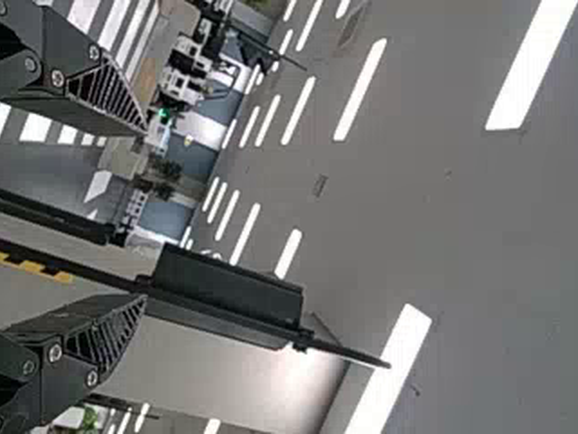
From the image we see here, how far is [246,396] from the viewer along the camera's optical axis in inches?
97.57

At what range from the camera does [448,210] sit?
7.987 feet

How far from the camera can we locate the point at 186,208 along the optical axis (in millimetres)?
9008

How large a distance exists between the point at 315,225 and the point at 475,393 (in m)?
2.51

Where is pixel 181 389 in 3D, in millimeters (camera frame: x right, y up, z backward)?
(-654, -1049, -2351)

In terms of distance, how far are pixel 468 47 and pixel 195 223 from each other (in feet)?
23.73

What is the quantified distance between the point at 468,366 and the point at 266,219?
13.551 feet

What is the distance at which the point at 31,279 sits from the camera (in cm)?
205.2

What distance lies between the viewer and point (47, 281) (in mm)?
2079

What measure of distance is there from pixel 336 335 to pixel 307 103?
4.02 m

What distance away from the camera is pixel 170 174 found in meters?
8.69

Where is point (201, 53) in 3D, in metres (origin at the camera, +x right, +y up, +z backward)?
(-1.574, 2.933, -6.924)

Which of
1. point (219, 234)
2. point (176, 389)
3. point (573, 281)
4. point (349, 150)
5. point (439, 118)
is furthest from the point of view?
point (219, 234)

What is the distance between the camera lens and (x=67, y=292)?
2.12 metres

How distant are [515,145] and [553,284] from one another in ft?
2.72

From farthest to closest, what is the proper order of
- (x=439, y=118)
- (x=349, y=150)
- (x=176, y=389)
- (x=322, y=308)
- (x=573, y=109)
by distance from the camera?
(x=349, y=150) → (x=322, y=308) → (x=439, y=118) → (x=176, y=389) → (x=573, y=109)

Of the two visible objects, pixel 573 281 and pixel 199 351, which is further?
pixel 199 351

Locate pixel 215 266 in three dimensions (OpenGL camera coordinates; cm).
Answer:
(-32.7, -22.2, -173.7)

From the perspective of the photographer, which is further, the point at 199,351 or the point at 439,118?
the point at 439,118

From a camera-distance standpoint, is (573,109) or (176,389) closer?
(573,109)

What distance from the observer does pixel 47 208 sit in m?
2.30

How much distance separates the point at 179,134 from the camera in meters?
8.69

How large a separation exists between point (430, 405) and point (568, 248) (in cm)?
100.1
